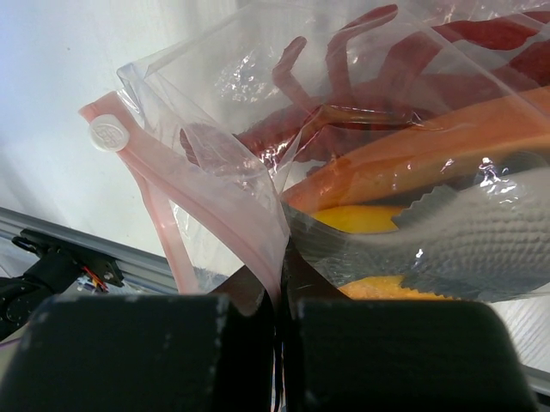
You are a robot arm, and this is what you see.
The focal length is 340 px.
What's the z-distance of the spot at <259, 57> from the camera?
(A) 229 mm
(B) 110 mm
A

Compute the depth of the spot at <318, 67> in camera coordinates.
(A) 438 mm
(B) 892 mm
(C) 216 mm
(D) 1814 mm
C

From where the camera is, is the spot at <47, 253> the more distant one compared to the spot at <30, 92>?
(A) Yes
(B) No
A

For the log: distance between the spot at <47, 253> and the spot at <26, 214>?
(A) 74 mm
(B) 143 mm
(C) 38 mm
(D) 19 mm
A

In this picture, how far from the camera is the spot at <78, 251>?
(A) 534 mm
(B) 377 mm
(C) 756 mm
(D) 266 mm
A

